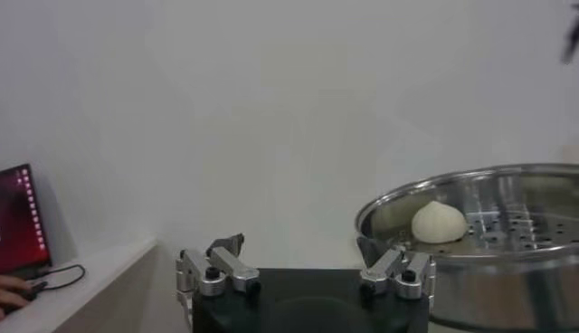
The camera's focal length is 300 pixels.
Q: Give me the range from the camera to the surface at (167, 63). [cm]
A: 66.7 centimeters.
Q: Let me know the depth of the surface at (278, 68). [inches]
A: 26.1 inches.
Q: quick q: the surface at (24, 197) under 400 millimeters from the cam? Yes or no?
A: no
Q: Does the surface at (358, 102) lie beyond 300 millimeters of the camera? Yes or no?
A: yes
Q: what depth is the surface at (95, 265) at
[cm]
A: Roughly 62.2 centimeters from the viewpoint.
